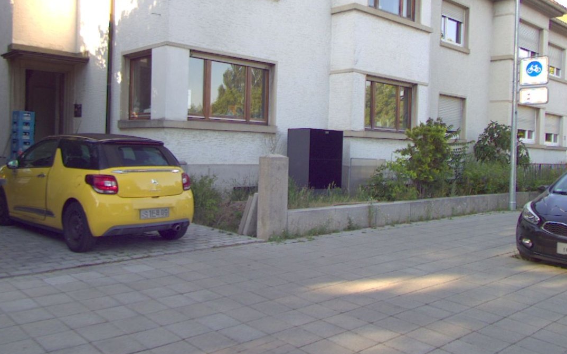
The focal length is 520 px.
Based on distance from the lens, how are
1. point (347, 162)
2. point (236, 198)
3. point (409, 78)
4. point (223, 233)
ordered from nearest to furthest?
point (223, 233) → point (236, 198) → point (347, 162) → point (409, 78)

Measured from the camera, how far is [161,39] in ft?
32.4

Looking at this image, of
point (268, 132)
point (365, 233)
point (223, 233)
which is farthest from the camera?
point (268, 132)

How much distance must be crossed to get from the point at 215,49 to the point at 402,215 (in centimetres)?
490

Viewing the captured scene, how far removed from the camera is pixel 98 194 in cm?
616

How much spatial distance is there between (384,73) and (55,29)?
8364mm

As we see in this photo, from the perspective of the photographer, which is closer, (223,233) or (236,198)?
(223,233)

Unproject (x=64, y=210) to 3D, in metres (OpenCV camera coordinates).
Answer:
(-2.86, 0.42, 6.62)

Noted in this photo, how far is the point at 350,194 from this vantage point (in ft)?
34.7

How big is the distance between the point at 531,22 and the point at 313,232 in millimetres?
16491

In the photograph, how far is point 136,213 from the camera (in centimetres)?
638

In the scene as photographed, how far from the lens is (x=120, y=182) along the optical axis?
6099 millimetres

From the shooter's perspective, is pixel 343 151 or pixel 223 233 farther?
pixel 343 151

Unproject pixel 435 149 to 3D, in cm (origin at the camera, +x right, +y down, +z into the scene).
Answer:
(330, -59, 1185)

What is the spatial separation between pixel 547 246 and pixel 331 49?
763cm

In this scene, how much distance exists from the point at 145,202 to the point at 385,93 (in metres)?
12.7

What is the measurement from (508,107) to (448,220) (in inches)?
412

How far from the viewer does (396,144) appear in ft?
46.9

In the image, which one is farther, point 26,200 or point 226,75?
point 226,75

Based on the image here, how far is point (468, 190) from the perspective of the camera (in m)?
14.7

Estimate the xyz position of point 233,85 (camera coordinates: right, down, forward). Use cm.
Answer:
(-153, -264, 1551)

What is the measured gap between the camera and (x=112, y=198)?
6.21 m

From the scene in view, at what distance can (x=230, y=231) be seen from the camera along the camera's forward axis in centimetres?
811
